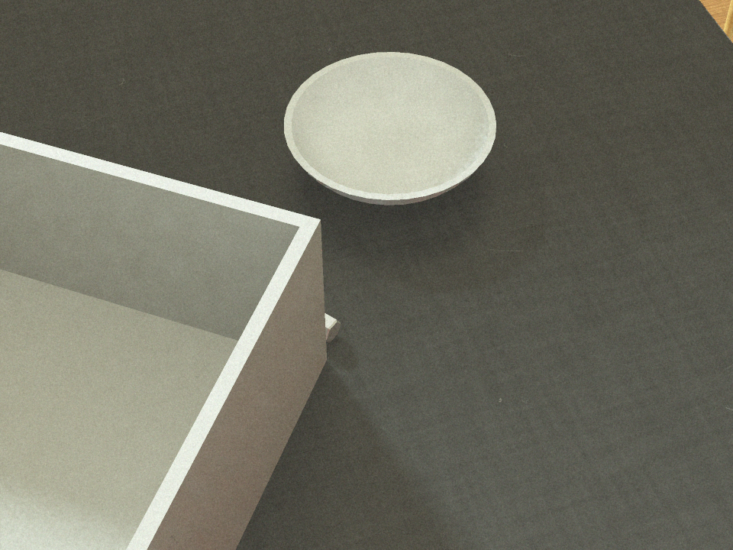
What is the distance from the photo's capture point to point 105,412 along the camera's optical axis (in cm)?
47.2

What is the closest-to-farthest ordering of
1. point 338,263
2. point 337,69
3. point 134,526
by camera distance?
point 134,526 < point 338,263 < point 337,69

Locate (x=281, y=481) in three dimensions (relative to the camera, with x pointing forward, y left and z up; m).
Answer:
(0.457, 0.029, -0.069)

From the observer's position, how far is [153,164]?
0.553 m

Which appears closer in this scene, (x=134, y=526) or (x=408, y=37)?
(x=134, y=526)

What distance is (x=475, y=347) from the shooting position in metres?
0.493

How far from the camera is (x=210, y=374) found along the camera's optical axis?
1.580ft

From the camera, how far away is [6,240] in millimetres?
497

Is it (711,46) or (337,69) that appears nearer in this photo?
(337,69)

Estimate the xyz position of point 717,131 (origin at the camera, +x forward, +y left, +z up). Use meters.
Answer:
(0.564, -0.146, 0.059)

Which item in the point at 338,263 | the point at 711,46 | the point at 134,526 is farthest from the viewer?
the point at 711,46

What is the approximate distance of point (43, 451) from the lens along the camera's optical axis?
1.514ft

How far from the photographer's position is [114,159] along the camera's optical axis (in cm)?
55.5

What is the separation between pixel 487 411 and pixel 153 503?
14.8 cm

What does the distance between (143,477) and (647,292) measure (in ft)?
0.648

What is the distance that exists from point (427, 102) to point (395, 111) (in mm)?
14

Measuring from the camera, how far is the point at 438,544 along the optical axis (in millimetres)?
442

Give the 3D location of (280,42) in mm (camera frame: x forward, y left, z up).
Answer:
(601, 38, 103)

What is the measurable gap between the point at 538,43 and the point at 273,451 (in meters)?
0.243

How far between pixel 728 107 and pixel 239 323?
0.770ft

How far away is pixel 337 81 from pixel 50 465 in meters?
0.202

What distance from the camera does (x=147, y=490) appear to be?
45.2 centimetres
